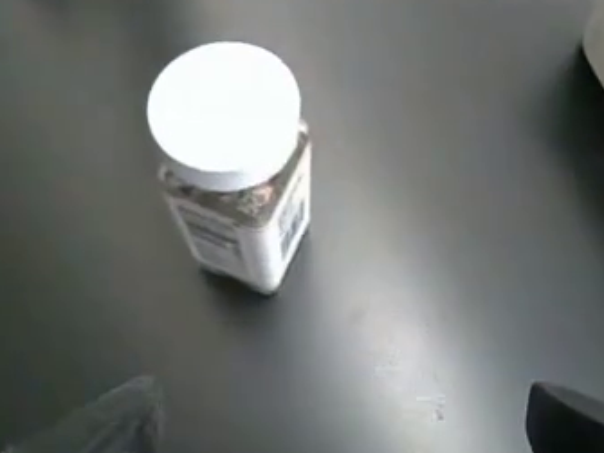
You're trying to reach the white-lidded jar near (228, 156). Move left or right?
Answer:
left
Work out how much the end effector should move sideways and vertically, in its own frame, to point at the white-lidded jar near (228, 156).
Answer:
left 28 mm and up 35 mm
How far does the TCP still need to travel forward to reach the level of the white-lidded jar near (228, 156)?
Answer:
84 mm
